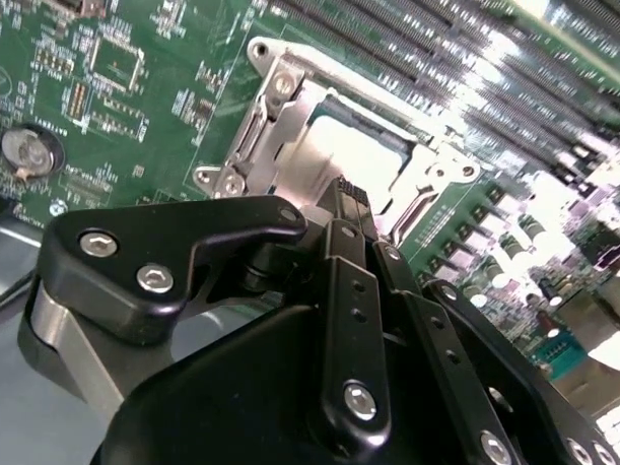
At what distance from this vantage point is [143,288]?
70mm

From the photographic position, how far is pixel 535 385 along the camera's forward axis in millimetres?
93

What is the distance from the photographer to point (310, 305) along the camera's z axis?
0.09 meters

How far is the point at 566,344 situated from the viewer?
0.681ft

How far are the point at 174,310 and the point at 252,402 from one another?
0.02 metres

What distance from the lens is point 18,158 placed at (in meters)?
0.16

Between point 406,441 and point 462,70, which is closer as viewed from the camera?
point 406,441

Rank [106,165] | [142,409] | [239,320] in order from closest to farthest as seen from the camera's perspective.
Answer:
[142,409] → [106,165] → [239,320]

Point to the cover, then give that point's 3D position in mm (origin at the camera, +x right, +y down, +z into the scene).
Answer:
[430,183], at (49, -20, 162)

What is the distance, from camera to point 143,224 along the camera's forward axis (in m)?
0.08

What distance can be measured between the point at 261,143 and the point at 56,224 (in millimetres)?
92

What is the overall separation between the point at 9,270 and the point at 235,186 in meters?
0.10

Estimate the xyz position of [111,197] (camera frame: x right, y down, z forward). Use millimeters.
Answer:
(-87, -15, 175)

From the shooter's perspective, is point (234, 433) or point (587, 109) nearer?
point (234, 433)

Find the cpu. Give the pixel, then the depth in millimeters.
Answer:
(354,151), 153 millimeters

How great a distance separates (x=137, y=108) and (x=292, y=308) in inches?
4.38

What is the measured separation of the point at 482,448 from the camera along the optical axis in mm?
64

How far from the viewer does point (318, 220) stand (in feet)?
0.43

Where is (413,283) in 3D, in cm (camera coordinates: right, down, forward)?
(3.0, 1.5, 11.6)
